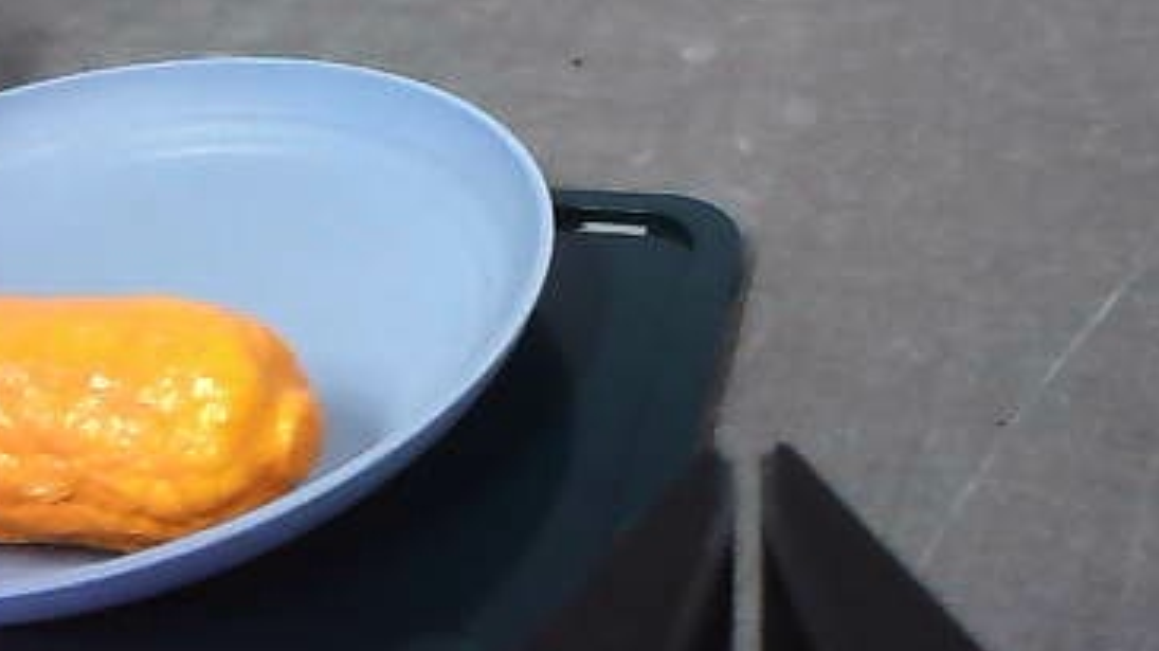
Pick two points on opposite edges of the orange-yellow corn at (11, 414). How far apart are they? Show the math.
Actual size ≈ 4.5 cm
Opposite edges: (11, 300), (11, 544)
Size in pixels = 544 - 300 = 244 px
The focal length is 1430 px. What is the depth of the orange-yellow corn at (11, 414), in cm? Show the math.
Distance from the camera = focal length · actual size / size in pixels = 1430 · 4.5 / 244 = 26.4 cm
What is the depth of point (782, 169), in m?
0.420
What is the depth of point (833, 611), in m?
0.090
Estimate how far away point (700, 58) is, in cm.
48.3
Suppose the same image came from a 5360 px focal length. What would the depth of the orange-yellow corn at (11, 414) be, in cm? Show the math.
Distance from the camera = focal length · actual size / size in pixels = 5360 · 4.5 / 244 = 98.9 cm
